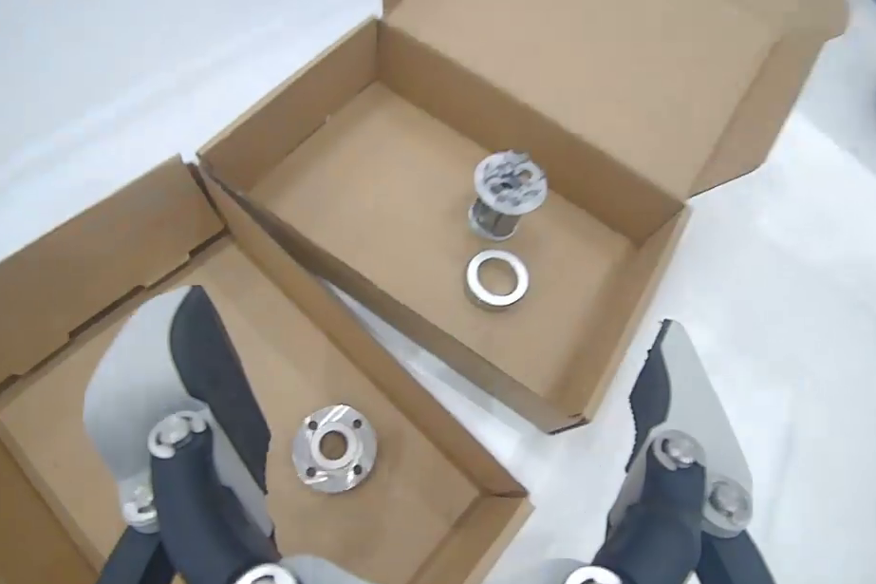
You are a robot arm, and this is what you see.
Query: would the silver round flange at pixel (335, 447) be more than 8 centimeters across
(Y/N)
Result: N.
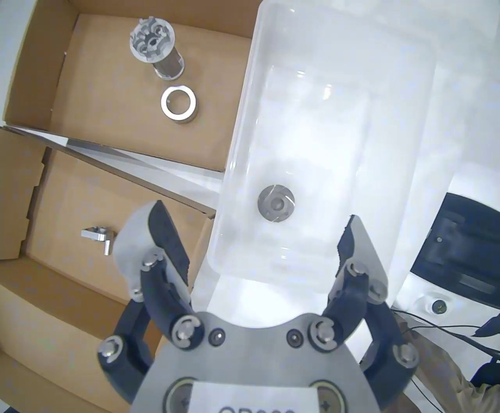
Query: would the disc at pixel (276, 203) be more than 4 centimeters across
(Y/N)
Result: Y.
